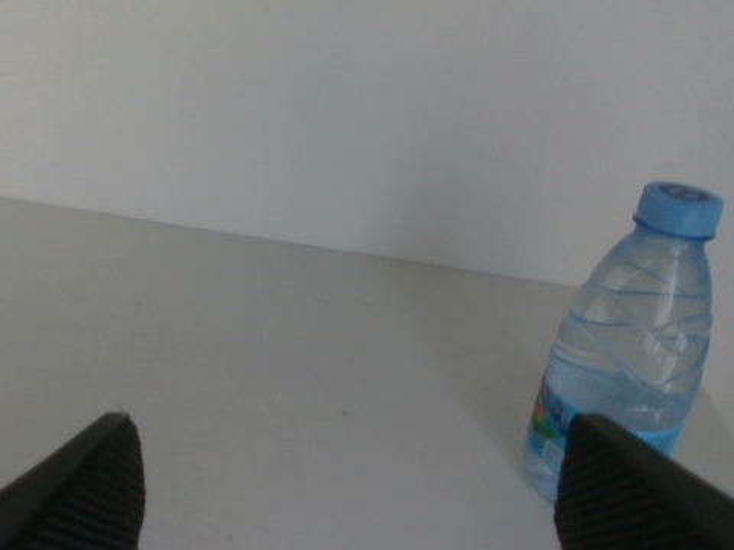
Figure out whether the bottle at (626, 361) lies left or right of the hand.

Right, as far as I can tell.

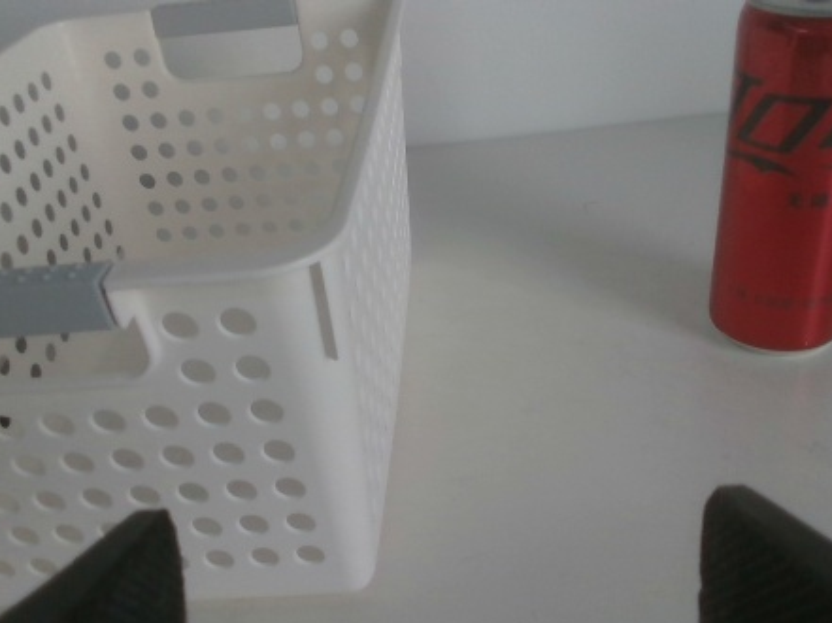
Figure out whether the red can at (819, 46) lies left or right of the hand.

Right, as far as I can tell.

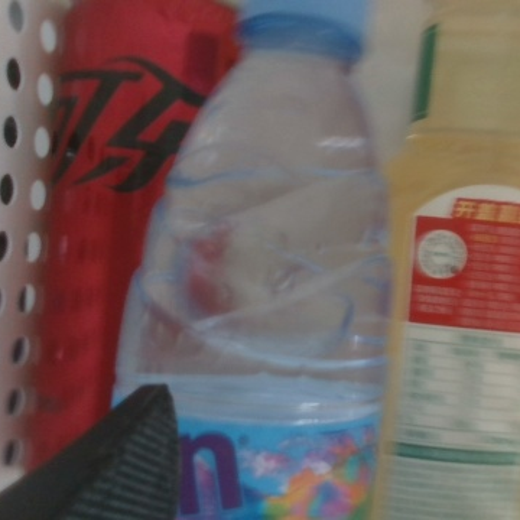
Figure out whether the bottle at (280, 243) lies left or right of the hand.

Left, as far as I can tell.

